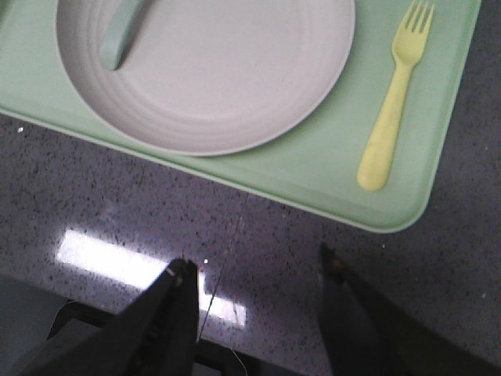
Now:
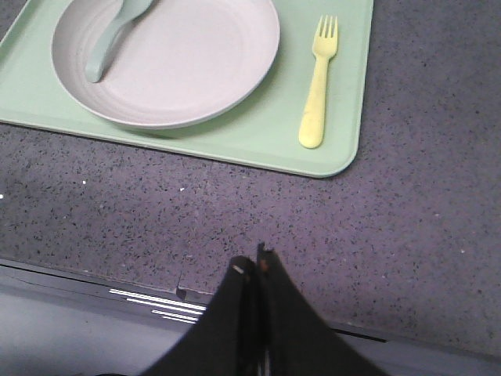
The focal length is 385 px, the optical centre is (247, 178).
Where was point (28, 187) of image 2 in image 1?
[36, 198]
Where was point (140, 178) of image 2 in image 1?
[163, 203]
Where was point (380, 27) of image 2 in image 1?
[485, 19]
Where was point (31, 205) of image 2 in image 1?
[41, 221]
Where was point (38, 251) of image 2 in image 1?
[51, 277]
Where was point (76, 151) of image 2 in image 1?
[90, 158]
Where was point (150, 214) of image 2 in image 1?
[174, 248]
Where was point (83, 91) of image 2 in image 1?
[97, 82]
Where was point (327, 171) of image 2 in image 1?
[386, 225]
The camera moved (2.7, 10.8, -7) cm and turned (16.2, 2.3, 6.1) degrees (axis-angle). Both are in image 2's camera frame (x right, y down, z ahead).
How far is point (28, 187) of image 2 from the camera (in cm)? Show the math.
In image 1: (36, 198)
Lens distortion: small
Corrected for the turn = (36, 198) rotated by (-16.2, -2.3, -6.1) degrees = (10, 340)
Disparity in y = 340 - 187 = 153 px
Pixels from centre = 340 - 178 = 162 px
Depth = (focal length * move down - pixels from centre * move ahead) / disparity = (385 * 10.8 - 162 * (-7)) / 153 = (4158 - (-1134)) / 153 = 5292 / 153 = 34.6 cm
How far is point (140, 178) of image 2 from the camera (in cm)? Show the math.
In image 1: (163, 203)
Lens distortion: small
Corrected for the turn = (163, 203) rotated by (-16.2, -2.3, -6.1) degrees = (150, 329)
Disparity in y = 329 - 178 = 151 px
Pixels from centre = 329 - 178 = 151 px
Depth = (focal length * move down - pixels from centre * move ahead) / disparity = (385 * 10.8 - 151 * (-7)) / 151 = (4158 - (-1057)) / 151 = 5215 / 151 = 34.5 cm
